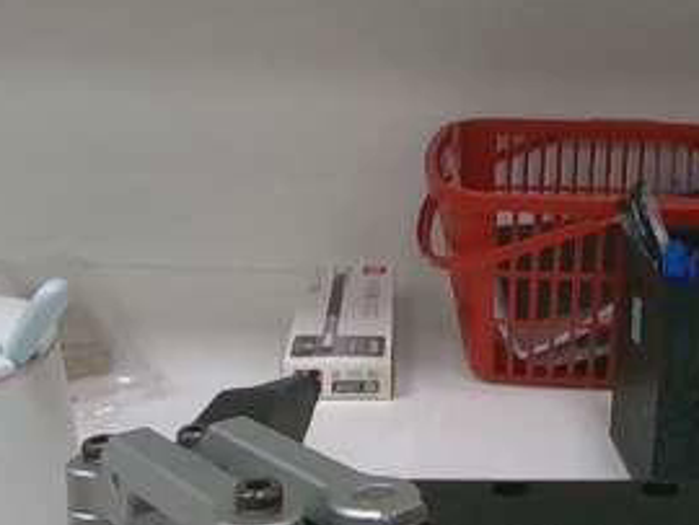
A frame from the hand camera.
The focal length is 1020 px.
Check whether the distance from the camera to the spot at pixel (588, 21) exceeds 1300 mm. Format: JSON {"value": false}
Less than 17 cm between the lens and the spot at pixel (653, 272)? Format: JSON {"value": false}
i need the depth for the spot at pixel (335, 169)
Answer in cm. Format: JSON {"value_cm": 69.9}
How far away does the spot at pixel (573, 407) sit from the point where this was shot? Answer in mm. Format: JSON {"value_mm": 536}
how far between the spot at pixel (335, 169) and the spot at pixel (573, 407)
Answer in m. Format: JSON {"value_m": 0.250}
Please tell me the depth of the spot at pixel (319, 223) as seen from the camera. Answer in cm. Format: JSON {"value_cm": 71.4}
